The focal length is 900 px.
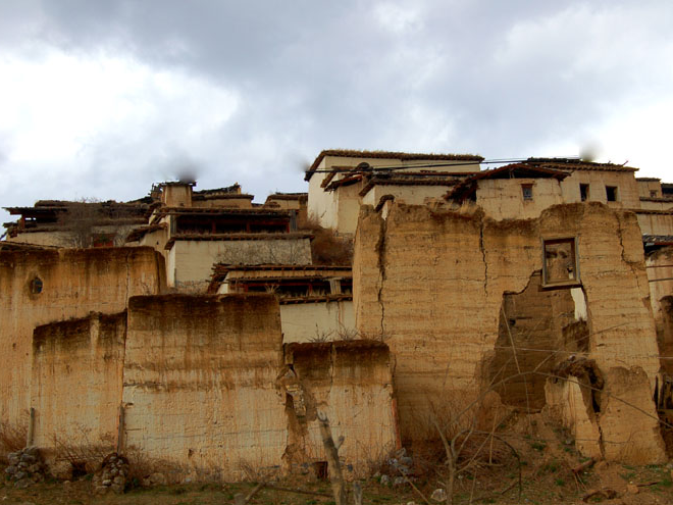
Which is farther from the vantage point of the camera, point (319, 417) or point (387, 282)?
point (387, 282)

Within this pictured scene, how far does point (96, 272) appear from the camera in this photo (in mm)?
16959

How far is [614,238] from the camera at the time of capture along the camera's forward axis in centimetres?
1713

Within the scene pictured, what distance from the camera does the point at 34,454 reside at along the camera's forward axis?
581 inches

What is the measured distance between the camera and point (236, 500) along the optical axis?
26.7ft

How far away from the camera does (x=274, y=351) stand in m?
15.2

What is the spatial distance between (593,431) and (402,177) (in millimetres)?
19795

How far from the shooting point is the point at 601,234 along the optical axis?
1712 centimetres

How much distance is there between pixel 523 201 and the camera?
31.1 meters

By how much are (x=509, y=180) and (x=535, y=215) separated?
1.59 metres

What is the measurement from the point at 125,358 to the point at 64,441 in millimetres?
1672

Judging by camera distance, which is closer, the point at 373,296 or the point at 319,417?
the point at 319,417

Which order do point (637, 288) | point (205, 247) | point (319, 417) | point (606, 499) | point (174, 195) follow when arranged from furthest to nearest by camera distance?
point (174, 195)
point (205, 247)
point (637, 288)
point (606, 499)
point (319, 417)

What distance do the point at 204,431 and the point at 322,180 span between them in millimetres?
24981

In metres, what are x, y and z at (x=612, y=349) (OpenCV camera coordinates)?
(5.10, 1.79, 16.57)

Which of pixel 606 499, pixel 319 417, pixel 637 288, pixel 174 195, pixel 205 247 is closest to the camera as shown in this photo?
pixel 319 417

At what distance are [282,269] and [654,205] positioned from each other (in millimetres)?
20103

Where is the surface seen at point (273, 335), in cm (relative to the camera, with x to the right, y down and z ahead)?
(-107, 141, 1532)

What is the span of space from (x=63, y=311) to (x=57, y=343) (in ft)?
4.13

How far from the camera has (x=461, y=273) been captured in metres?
16.9

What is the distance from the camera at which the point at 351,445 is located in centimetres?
1483

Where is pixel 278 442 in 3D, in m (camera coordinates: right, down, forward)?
(-0.95, 3.13, 14.86)
